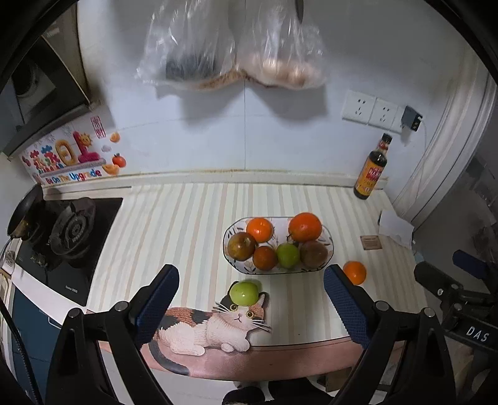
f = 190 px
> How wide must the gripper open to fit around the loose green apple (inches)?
2.5 inches.
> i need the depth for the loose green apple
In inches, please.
14.0 inches.
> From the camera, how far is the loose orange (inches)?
15.1 inches.
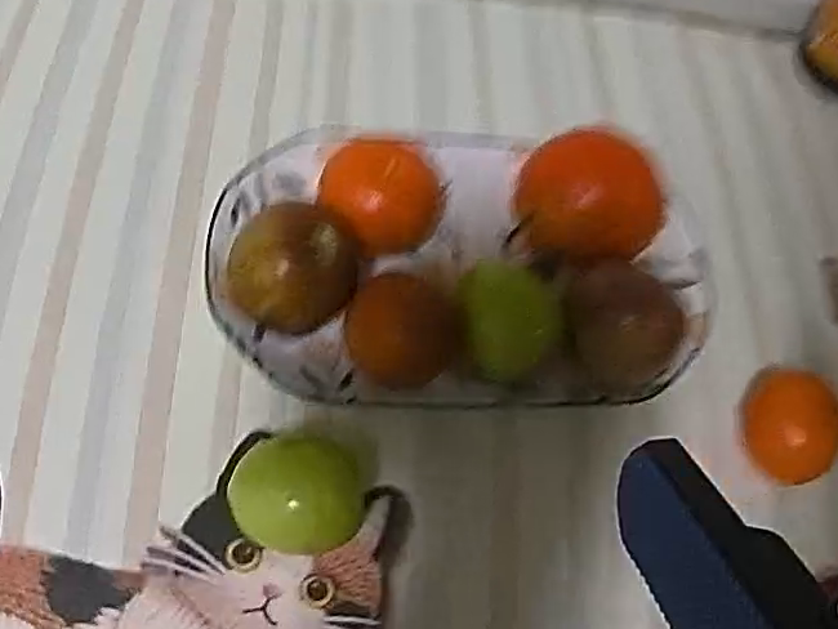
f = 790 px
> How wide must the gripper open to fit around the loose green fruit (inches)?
2.5 inches.
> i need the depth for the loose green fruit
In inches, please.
12.6 inches.
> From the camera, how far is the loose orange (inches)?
13.5 inches.
